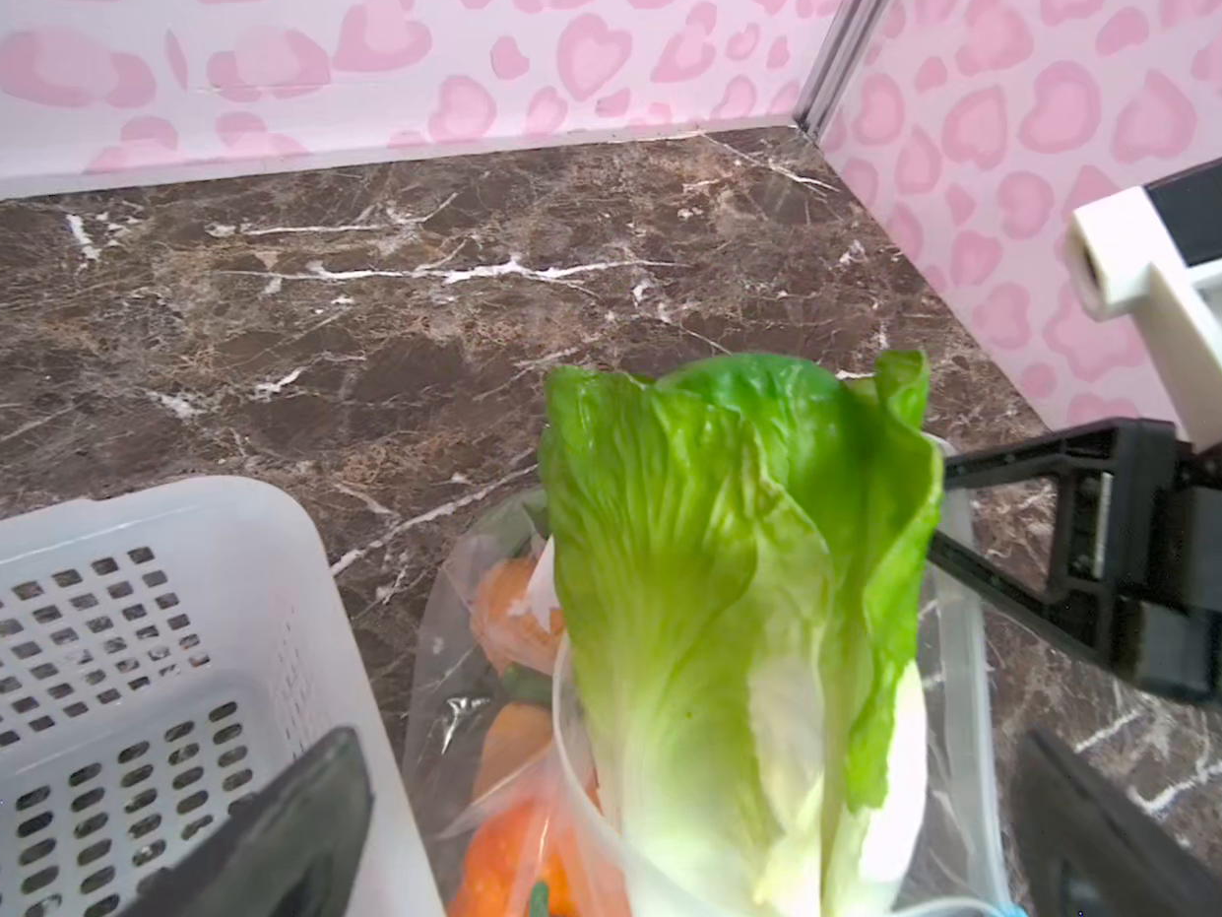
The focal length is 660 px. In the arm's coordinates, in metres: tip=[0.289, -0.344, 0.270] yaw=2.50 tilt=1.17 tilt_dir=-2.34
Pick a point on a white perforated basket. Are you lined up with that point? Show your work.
White perforated basket: pixel (35, 687)
Where the gripper would land if lowered straight down: (534, 876)
Offset right in the picture: about -0.183 m
Offset up in the picture: about 0.057 m
Picture right, in the arm's axes = (cos(yaw), sin(yaw)) = (cos(2.50), sin(2.50)) = (-0.801, 0.598)
Picture up, in the arm's axes = (-sin(yaw), cos(yaw)) = (-0.598, -0.801)
Move = offset right * picture right + offset up * picture up = -0.183 * (-0.801, 0.598) + 0.057 * (-0.598, -0.801) = (0.112, -0.155) m
Target = tip + move = (0.289, -0.344) + (0.112, -0.155) = (0.401, -0.499) m
Distance to move = sqrt(0.112^2 + (-0.155)^2) = 0.191 m
Lined up (within 0.02 m)? 0.191 >= 0.02, so no
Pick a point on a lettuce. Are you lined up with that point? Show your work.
Lettuce: pixel (739, 481)
Where the gripper would land if lowered straight down: (534, 876)
Offset right in the picture: about 0.022 m
Offset up in the picture: about 0.063 m
Picture right, in the arm's axes = (cos(yaw), sin(yaw)) = (cos(2.50), sin(2.50)) = (-0.801, 0.598)
Picture up, in the arm's axes = (-sin(yaw), cos(yaw)) = (-0.598, -0.801)
Move = offset right * picture right + offset up * picture up = 0.022 * (-0.801, 0.598) + 0.063 * (-0.598, -0.801) = (-0.055, -0.037) m
Target = tip + move = (0.289, -0.344) + (-0.055, -0.037) = (0.234, -0.381) m
Distance to move = sqrt((-0.055)^2 + (-0.037)^2) = 0.066 m
Lined up (within 0.02 m)? 0.066 >= 0.02, so no
